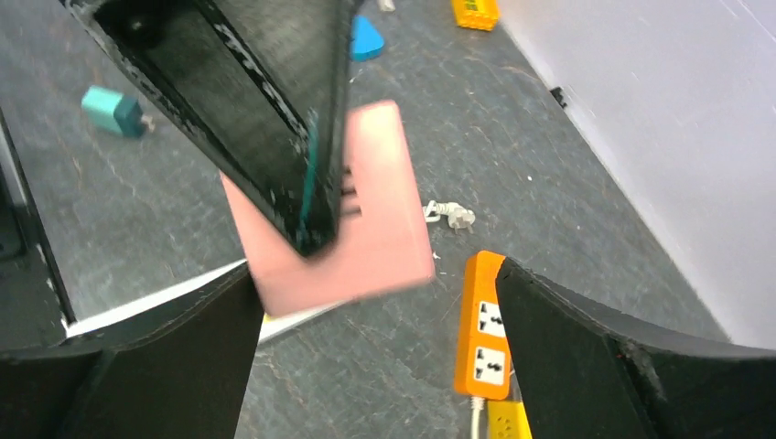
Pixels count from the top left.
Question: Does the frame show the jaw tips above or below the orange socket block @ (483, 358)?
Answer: above

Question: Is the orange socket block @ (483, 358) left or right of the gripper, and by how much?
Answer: right: 10.4 cm

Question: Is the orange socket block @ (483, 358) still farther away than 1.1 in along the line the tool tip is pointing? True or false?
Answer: true

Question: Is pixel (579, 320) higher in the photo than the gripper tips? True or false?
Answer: false

